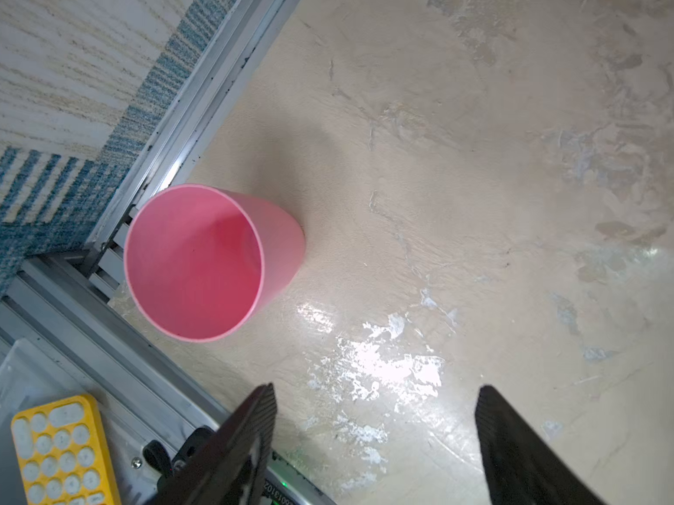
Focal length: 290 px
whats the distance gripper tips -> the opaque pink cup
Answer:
173 mm
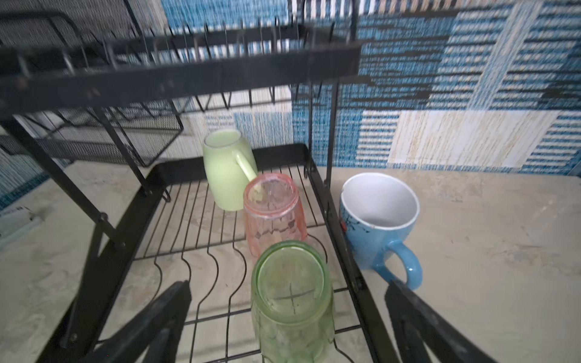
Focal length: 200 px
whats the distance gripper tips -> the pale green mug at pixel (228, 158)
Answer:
224 mm
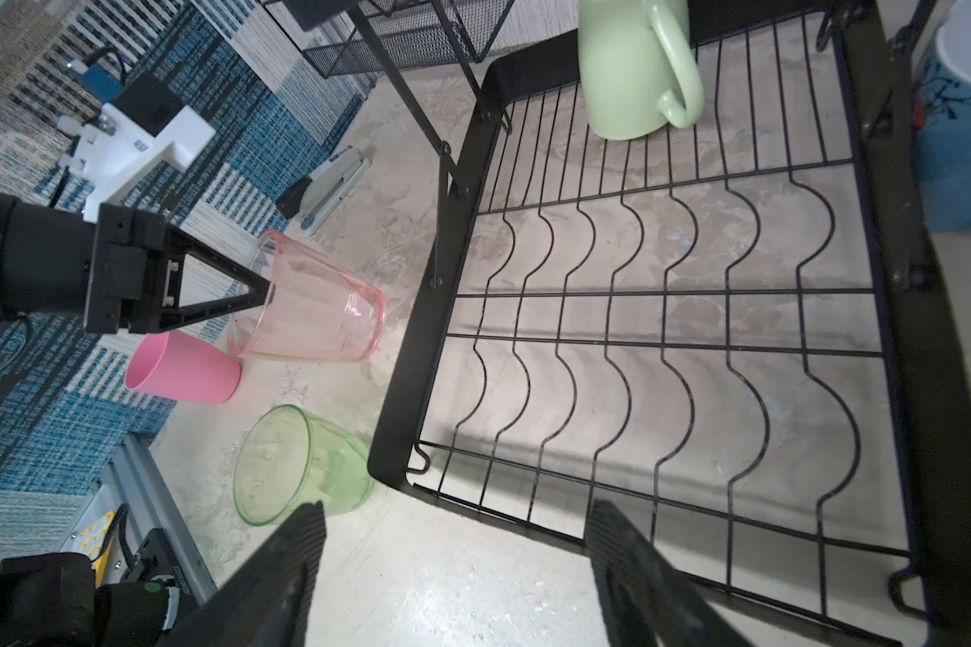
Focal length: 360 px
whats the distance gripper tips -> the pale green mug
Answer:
331 mm
